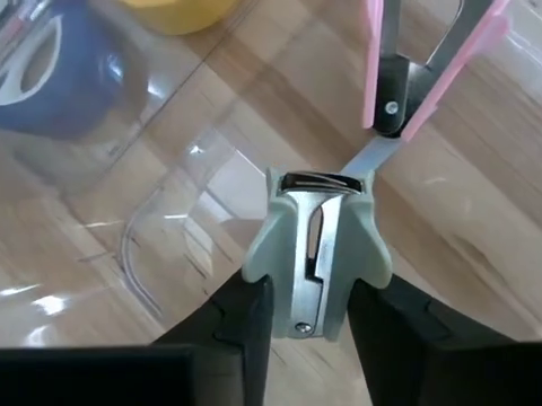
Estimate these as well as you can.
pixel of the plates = Not visible.
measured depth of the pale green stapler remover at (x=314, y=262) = 0.095 metres.
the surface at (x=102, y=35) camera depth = 0.156 metres.
